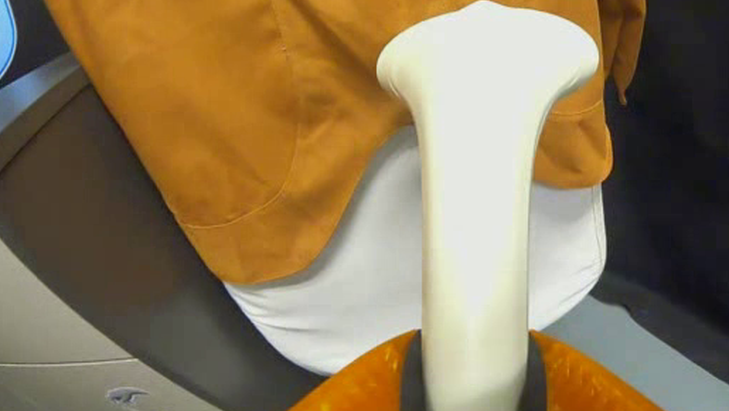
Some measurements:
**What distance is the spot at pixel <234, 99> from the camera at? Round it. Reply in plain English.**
The z-distance from the camera to the spot at pixel <234, 99> is 29 centimetres.

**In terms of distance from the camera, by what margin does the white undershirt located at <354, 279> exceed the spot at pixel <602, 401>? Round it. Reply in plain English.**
From the camera, the white undershirt located at <354, 279> is more distant than the spot at pixel <602, 401> by 30 centimetres.

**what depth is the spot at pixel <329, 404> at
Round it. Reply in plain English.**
From where the picture was taken, the spot at pixel <329, 404> is about 11 centimetres away.

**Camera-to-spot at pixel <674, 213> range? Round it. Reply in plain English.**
Measured from the camera, the spot at pixel <674, 213> is 73 centimetres away.

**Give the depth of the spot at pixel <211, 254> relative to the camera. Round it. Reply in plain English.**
The distance between the lens and the spot at pixel <211, 254> is 35 centimetres.

